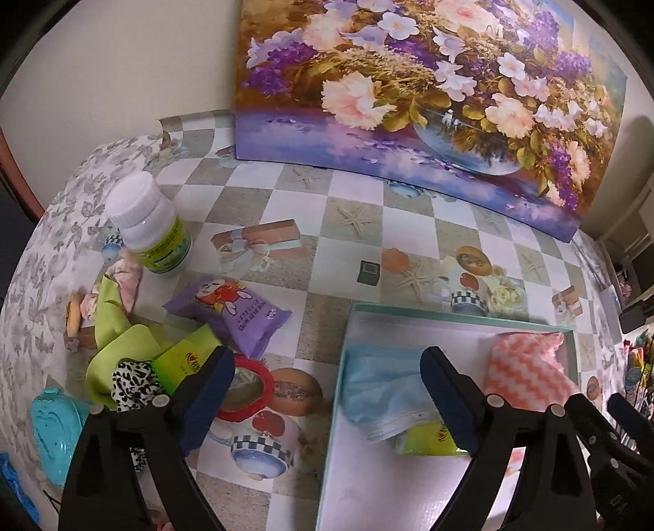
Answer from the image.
depth of the spot at x=157, y=198
Answer: 161 millimetres
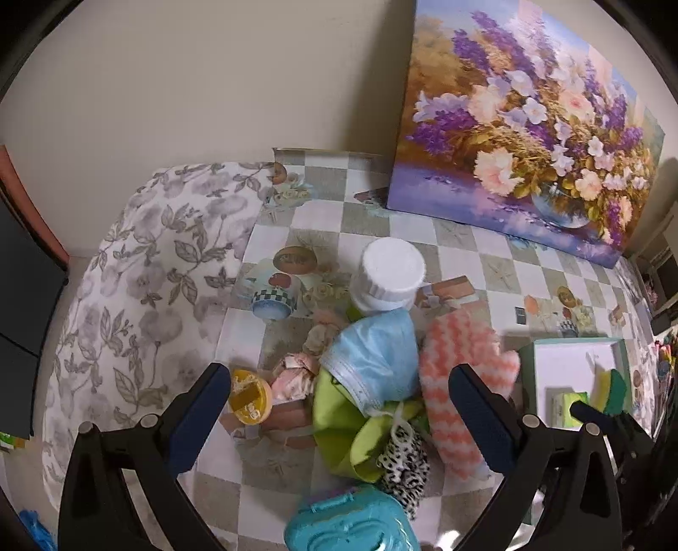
depth of the spot at x=351, y=268
Answer: 307 millimetres
